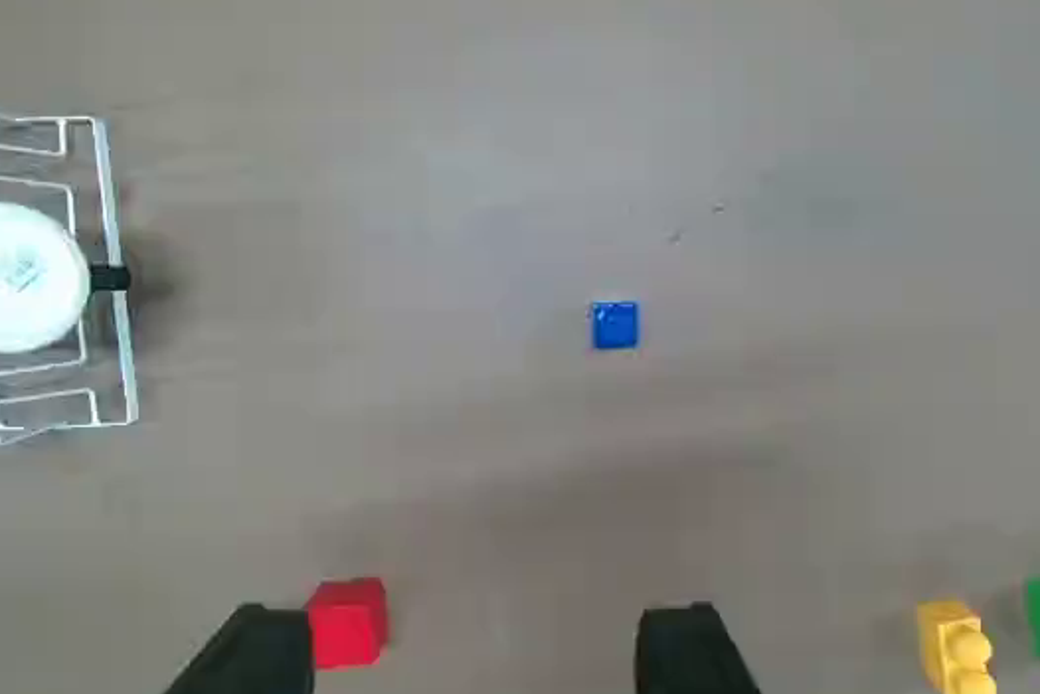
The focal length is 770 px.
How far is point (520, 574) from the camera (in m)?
0.60
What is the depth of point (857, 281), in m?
0.56
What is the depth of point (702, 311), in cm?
56.5
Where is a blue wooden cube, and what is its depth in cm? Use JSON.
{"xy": [615, 325], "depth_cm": 54.0}
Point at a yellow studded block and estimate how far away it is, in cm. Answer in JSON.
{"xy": [957, 653], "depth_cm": 55.4}
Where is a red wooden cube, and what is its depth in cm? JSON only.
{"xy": [348, 621], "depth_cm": 54.5}
